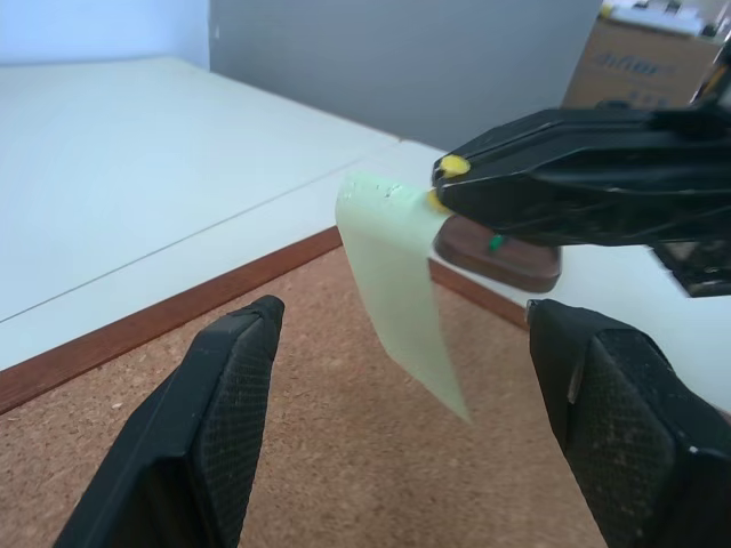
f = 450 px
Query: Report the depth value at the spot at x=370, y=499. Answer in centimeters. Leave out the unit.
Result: 14.8
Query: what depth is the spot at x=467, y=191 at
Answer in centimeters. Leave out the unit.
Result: 10.2
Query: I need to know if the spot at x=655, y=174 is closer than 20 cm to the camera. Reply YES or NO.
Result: YES
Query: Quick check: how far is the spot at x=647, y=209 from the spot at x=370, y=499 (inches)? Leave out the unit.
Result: 4.6
